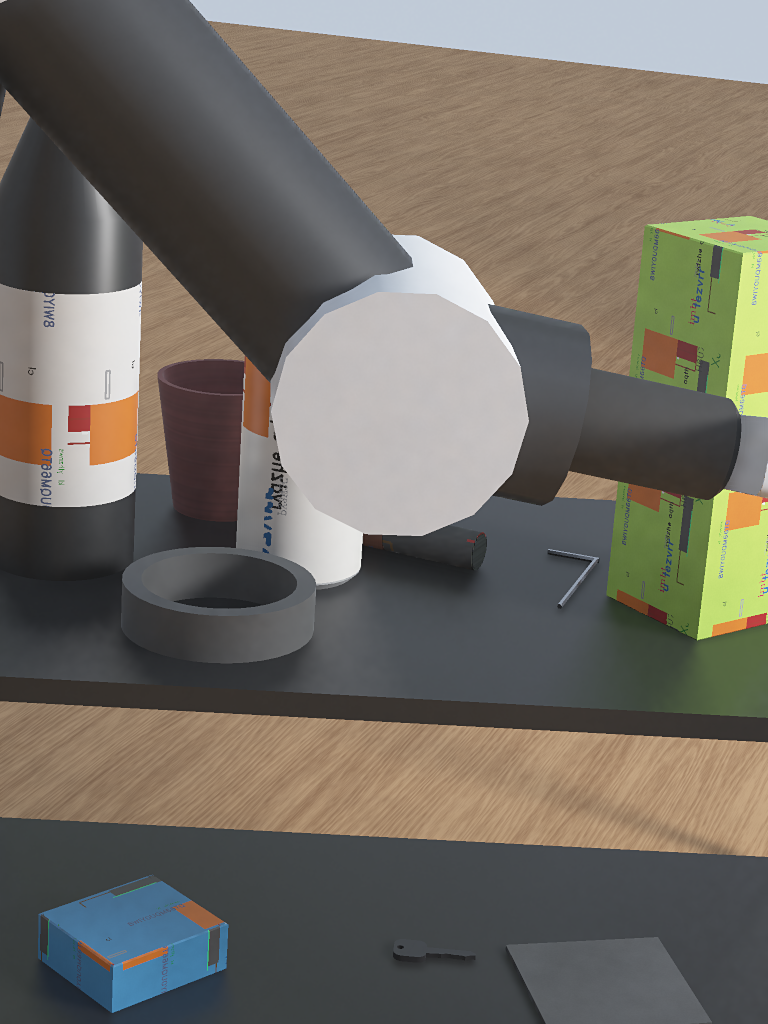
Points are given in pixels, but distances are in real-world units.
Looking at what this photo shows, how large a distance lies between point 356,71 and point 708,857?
371.4 centimetres

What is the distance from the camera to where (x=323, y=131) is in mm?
4062

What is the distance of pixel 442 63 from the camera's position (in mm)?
5115

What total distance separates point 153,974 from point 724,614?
0.361 metres

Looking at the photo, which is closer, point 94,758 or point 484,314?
point 484,314

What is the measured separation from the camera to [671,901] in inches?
52.00

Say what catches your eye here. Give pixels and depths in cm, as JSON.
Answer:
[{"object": "hex key", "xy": [581, 577], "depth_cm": 116.8}]

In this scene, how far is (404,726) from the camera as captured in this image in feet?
5.139

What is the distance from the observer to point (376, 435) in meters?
0.818

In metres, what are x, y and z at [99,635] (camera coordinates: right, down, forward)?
(-0.137, 0.059, 1.056)

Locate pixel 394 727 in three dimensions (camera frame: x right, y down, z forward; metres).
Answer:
(0.007, 0.154, 1.564)

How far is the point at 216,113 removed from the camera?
804 mm

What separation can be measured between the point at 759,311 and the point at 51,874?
1.802ft

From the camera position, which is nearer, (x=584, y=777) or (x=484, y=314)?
(x=484, y=314)

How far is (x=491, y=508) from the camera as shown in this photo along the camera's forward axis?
1277 millimetres

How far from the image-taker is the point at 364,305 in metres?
0.802

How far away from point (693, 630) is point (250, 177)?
40.1 cm

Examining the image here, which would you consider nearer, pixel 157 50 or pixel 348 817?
pixel 157 50
